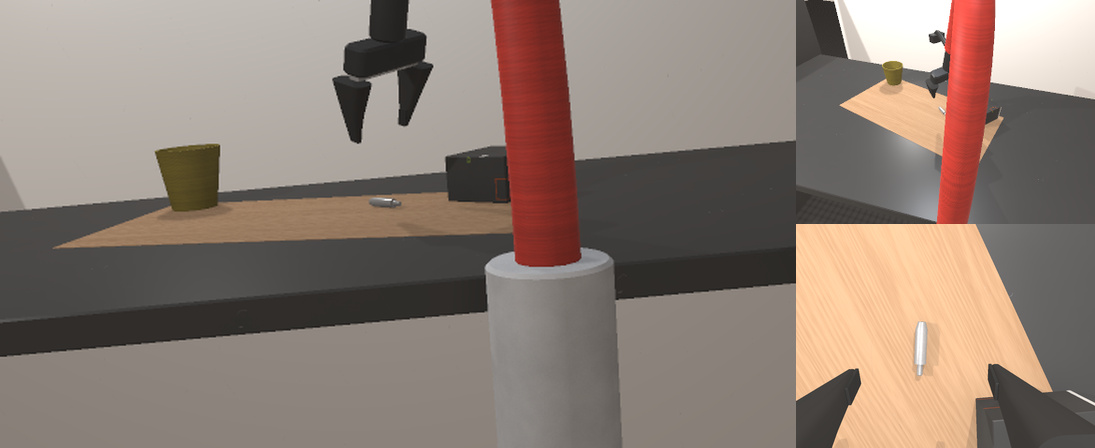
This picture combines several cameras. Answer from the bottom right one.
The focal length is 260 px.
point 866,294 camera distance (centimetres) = 23.0
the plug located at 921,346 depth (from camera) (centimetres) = 23.0
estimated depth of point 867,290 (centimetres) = 23.0
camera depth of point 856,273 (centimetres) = 22.7
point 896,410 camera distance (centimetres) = 24.4
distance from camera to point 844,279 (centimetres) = 22.6
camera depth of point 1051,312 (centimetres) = 25.6
